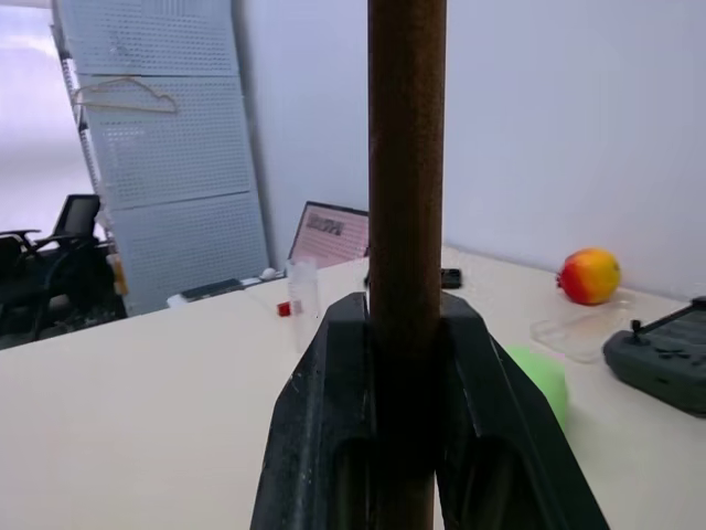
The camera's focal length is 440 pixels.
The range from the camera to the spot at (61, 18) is 130.6 centimetres.
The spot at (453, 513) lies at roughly 6.5 centimetres from the camera.
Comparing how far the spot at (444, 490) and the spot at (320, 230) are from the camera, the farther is the spot at (320, 230).
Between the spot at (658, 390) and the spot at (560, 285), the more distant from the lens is the spot at (560, 285).
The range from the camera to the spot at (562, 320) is 50.7 centimetres.
